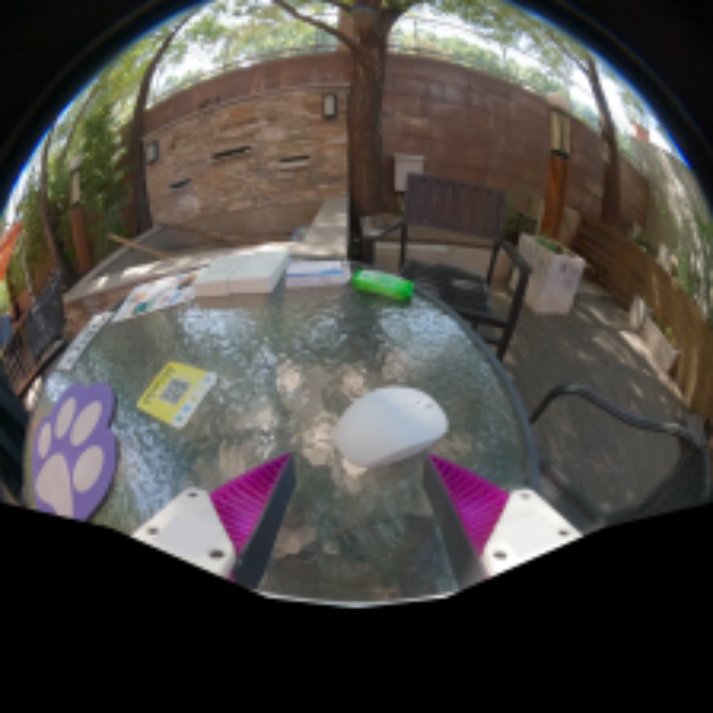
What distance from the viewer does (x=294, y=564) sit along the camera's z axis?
149 millimetres

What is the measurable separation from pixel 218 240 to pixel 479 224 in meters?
2.923

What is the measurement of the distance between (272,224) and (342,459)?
10.446ft

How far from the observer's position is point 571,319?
1801 millimetres

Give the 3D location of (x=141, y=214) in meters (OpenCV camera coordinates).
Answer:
(-2.868, -1.875, 2.444)

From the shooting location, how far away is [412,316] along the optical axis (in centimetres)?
37.7

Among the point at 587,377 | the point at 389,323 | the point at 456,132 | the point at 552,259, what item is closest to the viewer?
the point at 389,323

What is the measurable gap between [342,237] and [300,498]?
1.478 m

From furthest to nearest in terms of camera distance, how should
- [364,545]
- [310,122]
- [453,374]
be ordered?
[310,122] → [453,374] → [364,545]

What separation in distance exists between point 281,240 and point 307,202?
51.3 centimetres

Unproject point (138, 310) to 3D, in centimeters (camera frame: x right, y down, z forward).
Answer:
(-42.3, -8.8, 40.8)

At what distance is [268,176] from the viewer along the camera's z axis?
2451 millimetres

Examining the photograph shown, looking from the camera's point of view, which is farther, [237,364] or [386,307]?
[386,307]

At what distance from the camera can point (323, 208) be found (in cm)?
212.6

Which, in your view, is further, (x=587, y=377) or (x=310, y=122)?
(x=310, y=122)

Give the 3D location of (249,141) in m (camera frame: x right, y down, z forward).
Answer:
(-1.149, -2.297, 2.134)

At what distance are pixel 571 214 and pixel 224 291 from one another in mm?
4178

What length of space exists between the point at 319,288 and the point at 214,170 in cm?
313.4

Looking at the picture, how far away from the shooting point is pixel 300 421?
0.810 ft

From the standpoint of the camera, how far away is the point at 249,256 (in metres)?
0.485

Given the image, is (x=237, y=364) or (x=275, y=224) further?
(x=275, y=224)

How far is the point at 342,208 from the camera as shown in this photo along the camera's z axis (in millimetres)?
2096

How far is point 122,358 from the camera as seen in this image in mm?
308
